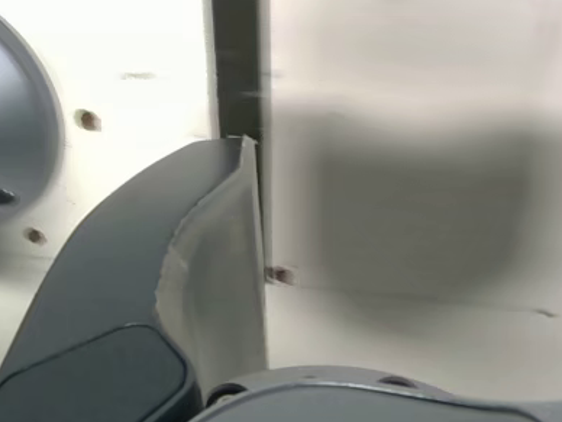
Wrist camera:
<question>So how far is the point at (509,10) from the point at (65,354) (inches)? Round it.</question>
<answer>7</answer>
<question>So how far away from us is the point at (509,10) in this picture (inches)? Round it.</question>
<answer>7</answer>
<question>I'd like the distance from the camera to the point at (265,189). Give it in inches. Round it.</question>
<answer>9</answer>
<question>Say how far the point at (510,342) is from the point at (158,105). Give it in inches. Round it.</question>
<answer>7</answer>
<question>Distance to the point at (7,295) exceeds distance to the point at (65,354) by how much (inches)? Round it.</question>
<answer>8</answer>
